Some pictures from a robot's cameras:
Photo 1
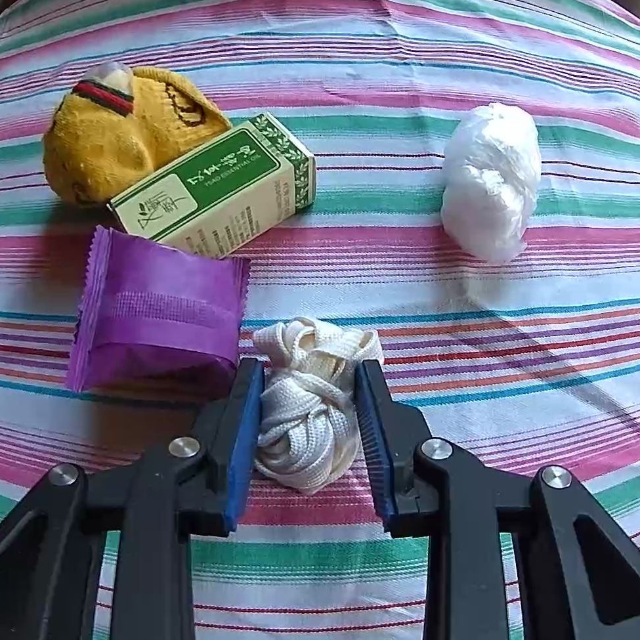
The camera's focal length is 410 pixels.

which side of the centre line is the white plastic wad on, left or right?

right

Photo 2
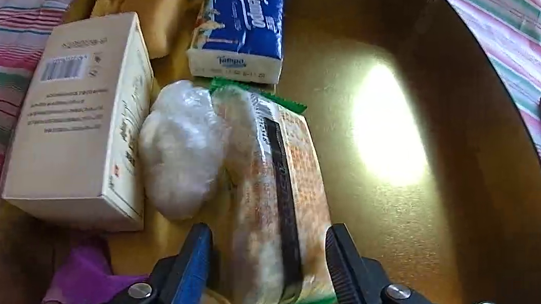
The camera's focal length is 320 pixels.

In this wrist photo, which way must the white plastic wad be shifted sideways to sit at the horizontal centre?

right

